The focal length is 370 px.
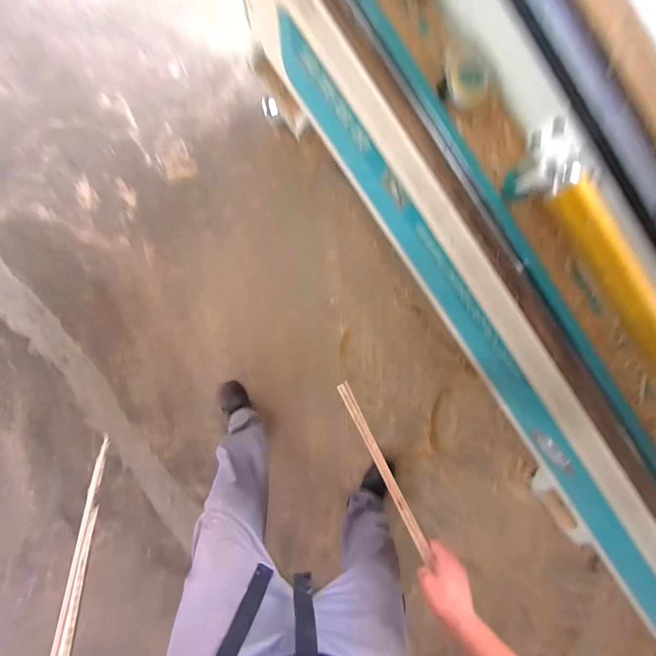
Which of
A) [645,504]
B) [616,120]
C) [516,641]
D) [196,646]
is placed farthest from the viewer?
[516,641]

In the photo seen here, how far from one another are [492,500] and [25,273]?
1.651m

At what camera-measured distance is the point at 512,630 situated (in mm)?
1285

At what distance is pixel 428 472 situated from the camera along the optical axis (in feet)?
4.029

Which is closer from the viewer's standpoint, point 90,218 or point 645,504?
point 645,504

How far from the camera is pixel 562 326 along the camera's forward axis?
0.518 meters

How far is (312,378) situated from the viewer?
4.009 ft

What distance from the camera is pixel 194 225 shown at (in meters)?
1.151

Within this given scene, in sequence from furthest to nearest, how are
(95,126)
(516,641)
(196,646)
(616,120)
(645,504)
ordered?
(516,641) → (95,126) → (645,504) → (196,646) → (616,120)

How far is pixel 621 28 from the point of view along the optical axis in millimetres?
362

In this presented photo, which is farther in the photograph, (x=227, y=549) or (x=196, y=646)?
(x=227, y=549)

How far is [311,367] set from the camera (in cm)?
121.8

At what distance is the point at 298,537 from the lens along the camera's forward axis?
49.79 inches

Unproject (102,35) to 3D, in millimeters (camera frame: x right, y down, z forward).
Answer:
(-668, -865, 1097)

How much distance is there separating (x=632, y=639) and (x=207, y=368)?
1.647 m

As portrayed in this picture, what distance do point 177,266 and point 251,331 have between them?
0.304m

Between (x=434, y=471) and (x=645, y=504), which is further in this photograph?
(x=434, y=471)

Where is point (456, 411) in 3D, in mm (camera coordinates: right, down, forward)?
(422, 273, 1216)

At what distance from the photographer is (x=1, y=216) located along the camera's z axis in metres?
1.118

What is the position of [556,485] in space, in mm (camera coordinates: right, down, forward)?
(652, 451, 1060)

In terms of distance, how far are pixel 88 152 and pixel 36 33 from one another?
0.372 meters

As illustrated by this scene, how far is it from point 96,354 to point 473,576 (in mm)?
1432

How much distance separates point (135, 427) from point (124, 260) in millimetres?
535
